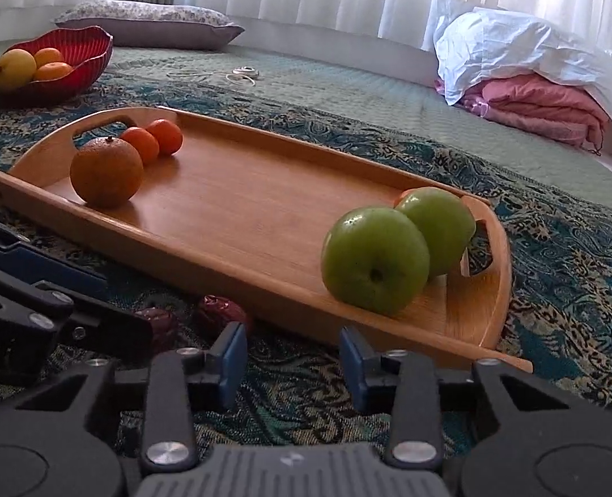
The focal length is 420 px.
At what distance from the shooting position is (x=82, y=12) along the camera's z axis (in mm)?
1157

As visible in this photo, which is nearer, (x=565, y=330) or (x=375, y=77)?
(x=565, y=330)

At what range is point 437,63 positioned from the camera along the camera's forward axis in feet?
5.138

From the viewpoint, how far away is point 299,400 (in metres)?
0.180

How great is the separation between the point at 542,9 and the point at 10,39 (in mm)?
2051

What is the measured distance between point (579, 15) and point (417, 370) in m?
1.898

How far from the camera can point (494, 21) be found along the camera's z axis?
3.984ft

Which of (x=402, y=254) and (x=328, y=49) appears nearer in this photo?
(x=402, y=254)

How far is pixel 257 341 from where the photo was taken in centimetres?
20.8

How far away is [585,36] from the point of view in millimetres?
1311

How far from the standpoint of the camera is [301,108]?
68.9cm

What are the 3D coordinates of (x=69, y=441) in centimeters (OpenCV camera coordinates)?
(-3.7, 3.1, 5.5)

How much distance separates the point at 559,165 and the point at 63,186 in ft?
3.240

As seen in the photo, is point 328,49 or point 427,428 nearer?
point 427,428

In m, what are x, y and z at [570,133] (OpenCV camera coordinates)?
(0.895, -0.374, 1.184)

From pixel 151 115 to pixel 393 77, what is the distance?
1458mm

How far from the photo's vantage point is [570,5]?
50.10 inches
